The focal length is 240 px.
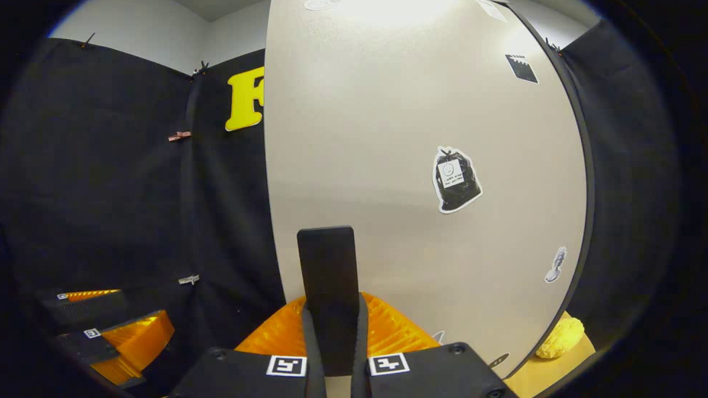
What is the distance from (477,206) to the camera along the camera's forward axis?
15.5cm

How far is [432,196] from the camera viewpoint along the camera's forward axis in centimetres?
15.5

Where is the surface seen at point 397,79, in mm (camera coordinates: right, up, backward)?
(34, 99, -148)

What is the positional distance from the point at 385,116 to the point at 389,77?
3.7 centimetres

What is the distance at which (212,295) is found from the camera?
733 millimetres

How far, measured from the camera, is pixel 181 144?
0.70 m

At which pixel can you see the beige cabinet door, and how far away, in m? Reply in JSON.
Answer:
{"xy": [403, 141], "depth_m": 0.152}

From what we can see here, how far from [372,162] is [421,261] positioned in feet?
0.29

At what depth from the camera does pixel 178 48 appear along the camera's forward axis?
65.7cm

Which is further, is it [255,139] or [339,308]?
[255,139]

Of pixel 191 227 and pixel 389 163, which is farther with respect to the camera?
pixel 191 227

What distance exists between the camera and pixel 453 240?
0.16 m

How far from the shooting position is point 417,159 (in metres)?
0.15

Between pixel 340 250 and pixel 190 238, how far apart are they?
0.86m

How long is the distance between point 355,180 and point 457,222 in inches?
3.24

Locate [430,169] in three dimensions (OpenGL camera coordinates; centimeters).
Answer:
(5.3, 2.3, -15.4)

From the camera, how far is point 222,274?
28.67 inches

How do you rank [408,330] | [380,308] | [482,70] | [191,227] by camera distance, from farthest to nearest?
[191,227] > [482,70] > [380,308] > [408,330]
